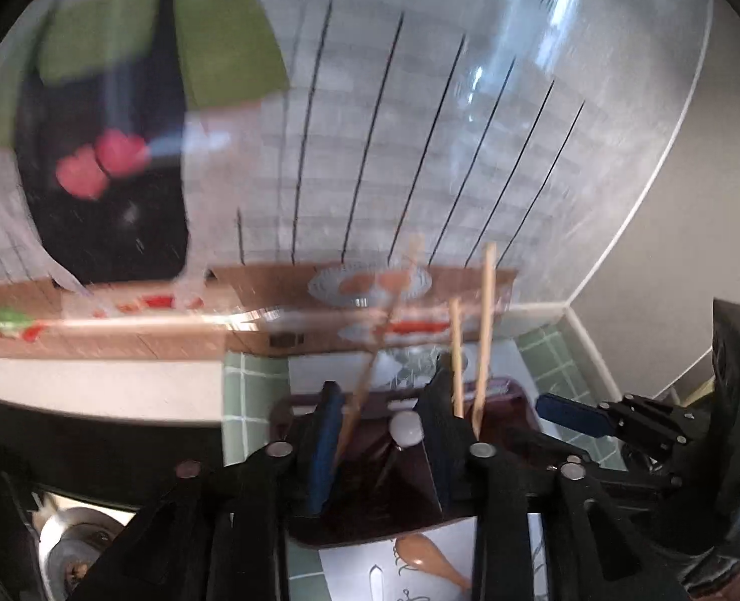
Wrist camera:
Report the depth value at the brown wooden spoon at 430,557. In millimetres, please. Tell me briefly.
192 mm, roughly.
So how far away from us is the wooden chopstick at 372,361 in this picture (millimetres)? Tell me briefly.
317 mm from the camera.
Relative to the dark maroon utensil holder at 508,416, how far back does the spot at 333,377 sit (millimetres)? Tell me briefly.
94 mm behind.
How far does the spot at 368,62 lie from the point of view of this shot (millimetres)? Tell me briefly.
Maybe 139 mm.
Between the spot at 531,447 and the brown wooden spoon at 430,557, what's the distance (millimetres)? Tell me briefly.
Around 153 mm.
